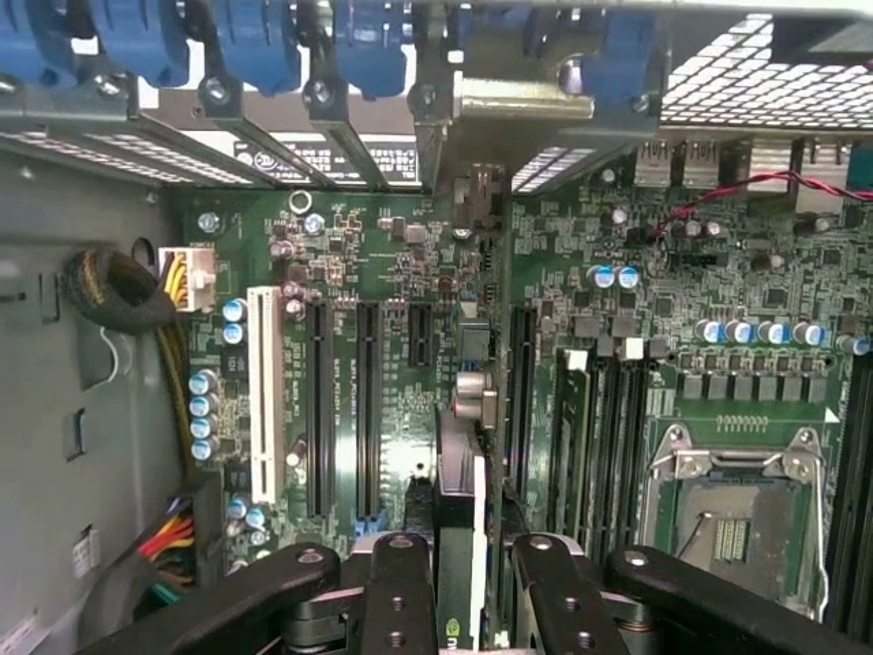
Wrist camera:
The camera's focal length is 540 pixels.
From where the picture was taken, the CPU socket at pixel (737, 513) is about 227 mm away.
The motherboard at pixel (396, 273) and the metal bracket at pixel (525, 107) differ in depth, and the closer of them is the metal bracket.
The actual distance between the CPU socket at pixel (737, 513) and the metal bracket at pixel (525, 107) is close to 209 mm.
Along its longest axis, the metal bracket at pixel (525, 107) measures 25 mm.
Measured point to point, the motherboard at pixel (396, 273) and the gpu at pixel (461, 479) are 107 mm apart.
